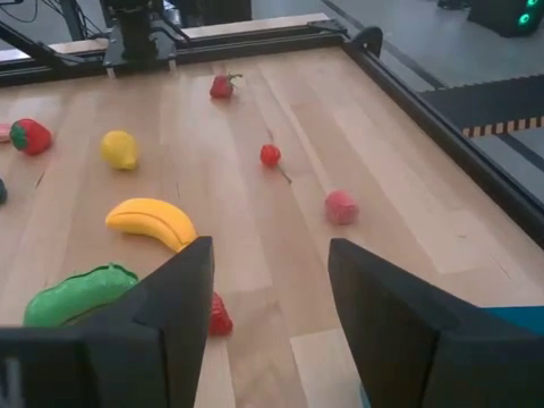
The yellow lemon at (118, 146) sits 0.423 m from the camera.
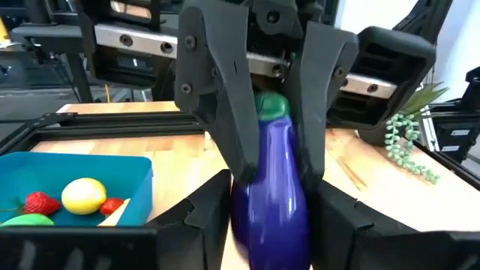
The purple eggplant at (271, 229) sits 0.073 m from the camera.
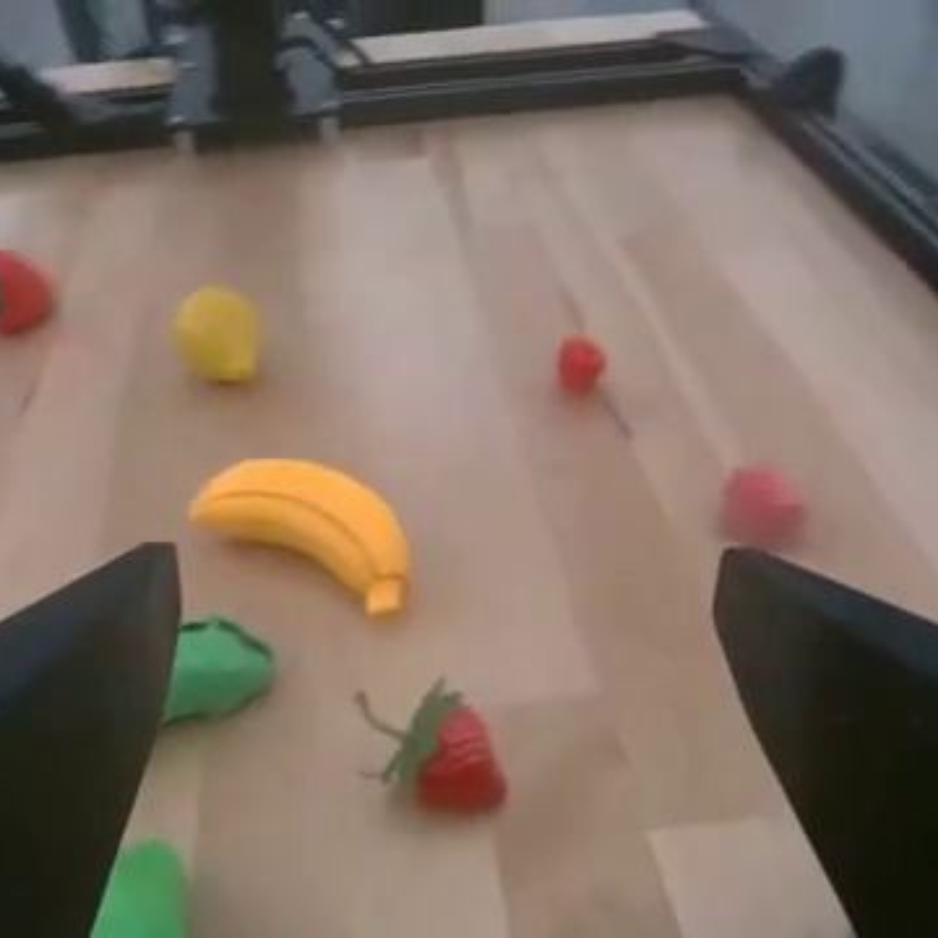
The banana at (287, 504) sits 0.331 m from the camera.
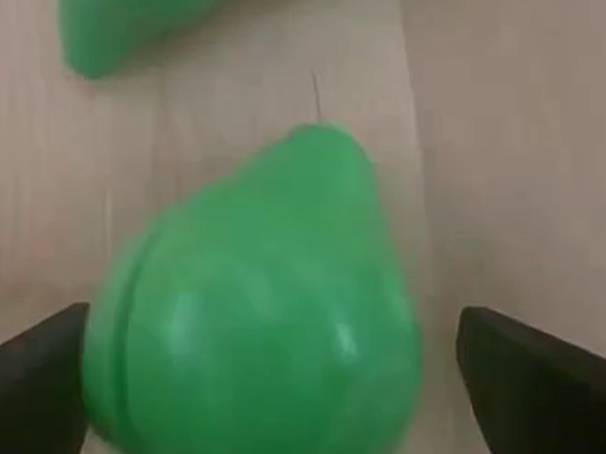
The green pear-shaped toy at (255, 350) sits 0.077 m from the camera.
